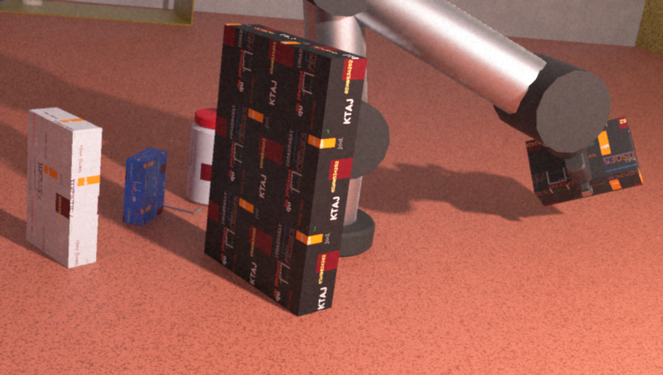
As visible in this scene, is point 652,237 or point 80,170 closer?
point 80,170

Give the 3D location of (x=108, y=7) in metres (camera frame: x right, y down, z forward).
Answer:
(-0.804, -0.649, 3.018)

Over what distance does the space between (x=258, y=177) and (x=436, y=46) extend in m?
0.273

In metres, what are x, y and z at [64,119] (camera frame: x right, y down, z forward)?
(-0.308, -0.078, 0.966)

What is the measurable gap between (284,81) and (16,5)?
218.6 centimetres

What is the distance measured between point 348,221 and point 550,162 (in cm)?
33.8

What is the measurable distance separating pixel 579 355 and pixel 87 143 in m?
0.603

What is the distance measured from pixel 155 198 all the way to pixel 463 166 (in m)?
0.688

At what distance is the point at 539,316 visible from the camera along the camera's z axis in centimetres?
102.3

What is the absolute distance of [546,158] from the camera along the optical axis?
1.261 meters

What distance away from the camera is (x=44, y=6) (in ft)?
9.320

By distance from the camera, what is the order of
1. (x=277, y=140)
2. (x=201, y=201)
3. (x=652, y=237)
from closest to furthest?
1. (x=277, y=140)
2. (x=201, y=201)
3. (x=652, y=237)

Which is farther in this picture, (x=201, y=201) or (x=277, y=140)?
(x=201, y=201)

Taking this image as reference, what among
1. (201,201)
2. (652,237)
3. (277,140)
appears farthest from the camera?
(652,237)

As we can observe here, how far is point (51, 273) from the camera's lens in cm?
96.3

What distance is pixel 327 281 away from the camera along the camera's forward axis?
0.953 meters

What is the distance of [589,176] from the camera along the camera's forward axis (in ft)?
3.881

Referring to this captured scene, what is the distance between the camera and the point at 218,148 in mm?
1021

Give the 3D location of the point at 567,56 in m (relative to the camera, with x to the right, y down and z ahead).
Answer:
(0.962, -0.535, 3.421)

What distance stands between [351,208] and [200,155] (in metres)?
0.241

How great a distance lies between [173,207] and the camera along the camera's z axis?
3.957 feet

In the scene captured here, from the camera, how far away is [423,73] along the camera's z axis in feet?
8.501

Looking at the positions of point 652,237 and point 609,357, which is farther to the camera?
point 652,237
